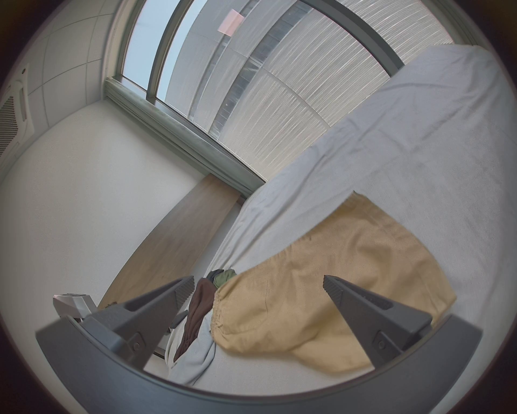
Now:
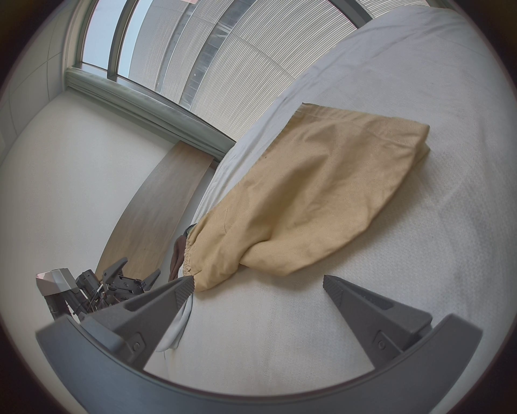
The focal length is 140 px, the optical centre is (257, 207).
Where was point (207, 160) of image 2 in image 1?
[234, 196]
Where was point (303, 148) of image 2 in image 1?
[357, 261]
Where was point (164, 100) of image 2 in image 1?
[198, 131]
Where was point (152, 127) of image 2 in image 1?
[185, 156]
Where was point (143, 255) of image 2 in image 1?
[160, 282]
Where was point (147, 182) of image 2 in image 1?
[175, 210]
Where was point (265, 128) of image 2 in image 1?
[302, 187]
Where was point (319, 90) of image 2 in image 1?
[365, 165]
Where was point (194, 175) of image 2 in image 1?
[221, 210]
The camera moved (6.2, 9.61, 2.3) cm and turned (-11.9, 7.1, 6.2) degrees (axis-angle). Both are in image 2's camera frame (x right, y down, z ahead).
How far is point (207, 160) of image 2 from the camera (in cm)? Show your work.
Match in image 1: (234, 196)
Lens distortion: small
Without the rotation = (234, 196) rotated by (11.9, -7.1, -6.2) degrees = (212, 169)
Disparity in y = 169 - 160 = 9 px, too small to triangulate
Depth by eye ≈ 125.9 cm
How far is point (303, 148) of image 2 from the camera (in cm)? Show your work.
Match in image 1: (357, 261)
Lens distortion: too large to triangulate
Depth by eye ≈ 16.1 cm
